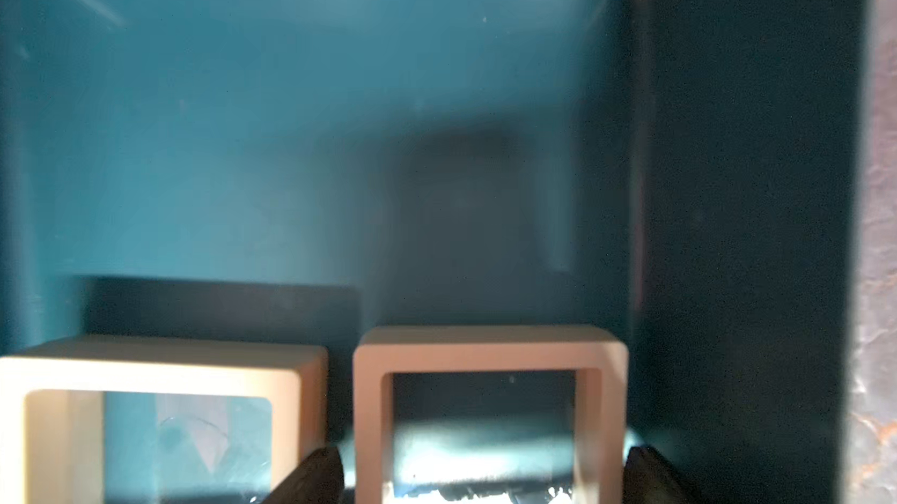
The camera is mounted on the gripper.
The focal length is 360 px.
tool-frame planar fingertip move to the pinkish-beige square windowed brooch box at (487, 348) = right 0.2 centimetres; up 3.0 centimetres
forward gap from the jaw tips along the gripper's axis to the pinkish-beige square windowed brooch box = 1.0 centimetres
